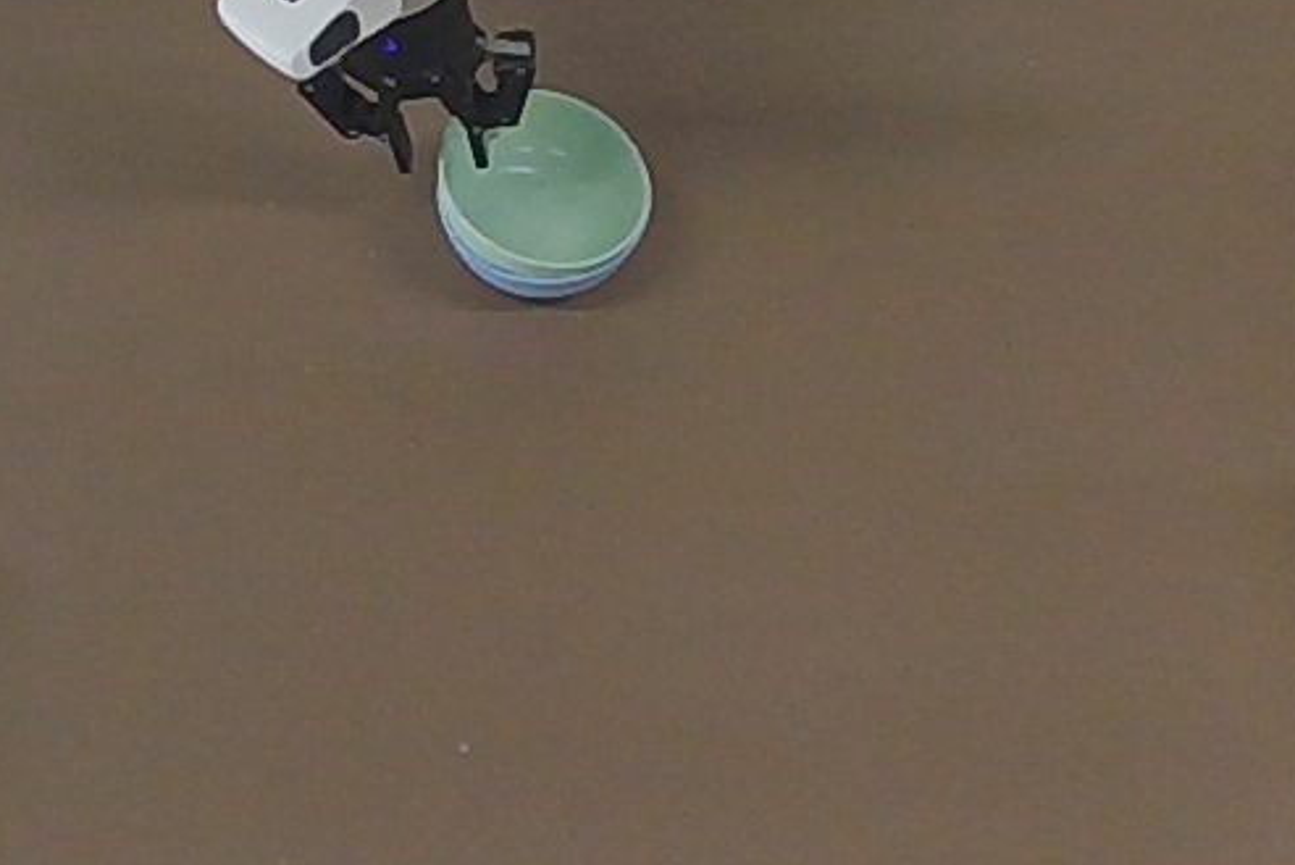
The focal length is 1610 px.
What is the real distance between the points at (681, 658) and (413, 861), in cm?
18.0
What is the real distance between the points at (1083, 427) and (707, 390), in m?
0.230
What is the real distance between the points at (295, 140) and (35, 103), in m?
0.184
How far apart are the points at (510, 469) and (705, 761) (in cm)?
20.0
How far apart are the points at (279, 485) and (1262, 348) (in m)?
0.618
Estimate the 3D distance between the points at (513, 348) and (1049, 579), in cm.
34.3
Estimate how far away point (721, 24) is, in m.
1.170
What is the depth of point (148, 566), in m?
0.923
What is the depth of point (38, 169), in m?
1.082
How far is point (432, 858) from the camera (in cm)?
83.5
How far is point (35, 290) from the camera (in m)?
1.027
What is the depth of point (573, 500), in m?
0.950
